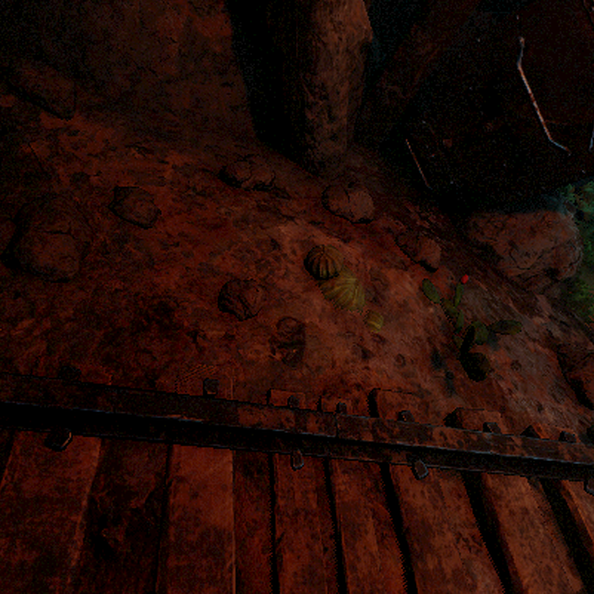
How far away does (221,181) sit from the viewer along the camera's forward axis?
2209 millimetres

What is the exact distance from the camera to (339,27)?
221cm

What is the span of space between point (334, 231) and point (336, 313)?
506 millimetres

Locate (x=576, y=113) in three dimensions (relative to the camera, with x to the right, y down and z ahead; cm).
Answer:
(151, -100, 262)

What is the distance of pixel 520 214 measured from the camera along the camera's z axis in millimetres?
3129

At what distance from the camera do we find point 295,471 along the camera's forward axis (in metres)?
1.54

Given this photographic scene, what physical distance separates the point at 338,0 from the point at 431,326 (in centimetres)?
159

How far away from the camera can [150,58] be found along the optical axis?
2.28m

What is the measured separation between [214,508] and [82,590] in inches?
14.7

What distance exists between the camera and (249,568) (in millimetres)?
1365

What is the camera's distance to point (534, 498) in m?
1.86

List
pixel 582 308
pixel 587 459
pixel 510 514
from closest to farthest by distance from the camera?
pixel 510 514
pixel 587 459
pixel 582 308

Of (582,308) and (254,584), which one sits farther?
(582,308)

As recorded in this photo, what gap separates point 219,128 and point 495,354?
191 cm

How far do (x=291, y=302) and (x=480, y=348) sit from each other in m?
1.10

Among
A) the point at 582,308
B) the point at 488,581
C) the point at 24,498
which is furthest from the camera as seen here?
the point at 582,308

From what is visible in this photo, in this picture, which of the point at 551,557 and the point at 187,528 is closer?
the point at 187,528

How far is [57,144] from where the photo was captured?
78.3 inches

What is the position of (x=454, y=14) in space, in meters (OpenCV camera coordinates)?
(0.86, -1.56, 2.61)

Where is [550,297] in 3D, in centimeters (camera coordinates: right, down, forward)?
(171, -1, 331)

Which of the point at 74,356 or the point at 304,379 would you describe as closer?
the point at 74,356

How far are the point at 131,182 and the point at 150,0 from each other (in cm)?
91

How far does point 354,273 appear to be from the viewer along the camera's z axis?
230 centimetres
